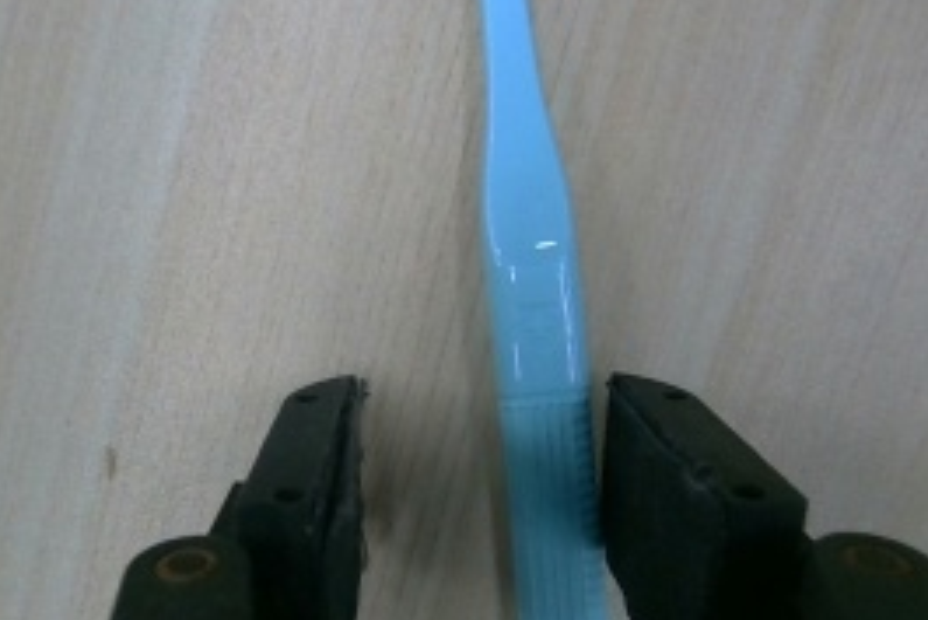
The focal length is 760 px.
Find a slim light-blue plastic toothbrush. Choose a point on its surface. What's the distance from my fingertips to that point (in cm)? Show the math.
Where the fingertips would meet: pixel (493, 425), depth ≈ 11.2 cm
Slim light-blue plastic toothbrush: pixel (530, 278), depth ≈ 10.0 cm
Forward = object depth − fingertip depth = 10.0 − 11.2 = -1.2 cm
Right of the fingertips ≈ 0.4 cm
Down from the fingertips ≈ -2.0 cm
Distance = √(forward² + right² + down²) = √((-1.2)² + 0.4² + (-2.0)²) = 2.4 cm
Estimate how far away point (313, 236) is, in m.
0.106
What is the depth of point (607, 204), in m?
0.106
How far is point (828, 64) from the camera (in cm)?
10.5
